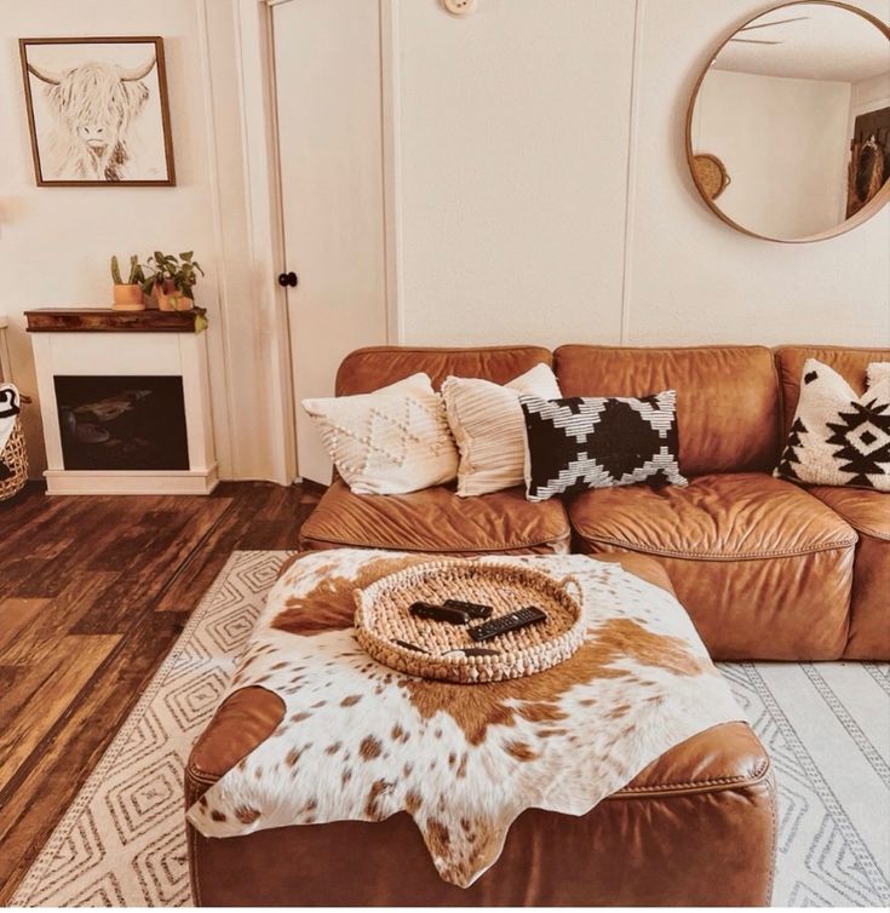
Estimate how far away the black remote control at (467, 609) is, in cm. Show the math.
Edge pixels: (443, 604), (492, 615)
Actual span parallel to the image plane ≈ 10.2 cm
Apparent span = √((492 − 443)² + (615 − 604)²) = 50 px
Focal length ≈ 850 px
Distance = focal length × actual span / apparent span = 850 × 10.2 / 50 = 173.4 cm
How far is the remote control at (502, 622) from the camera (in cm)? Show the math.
Edge pixels: (470, 637), (544, 611)
Actual span parallel to the image plane ≈ 15.3 cm
Apparent span = √((544 − 470)² + (637 − 611)²) = 78 px
Distance = focal length × actual span / apparent span = 850 × 15.3 / 78 = 166.7 cm
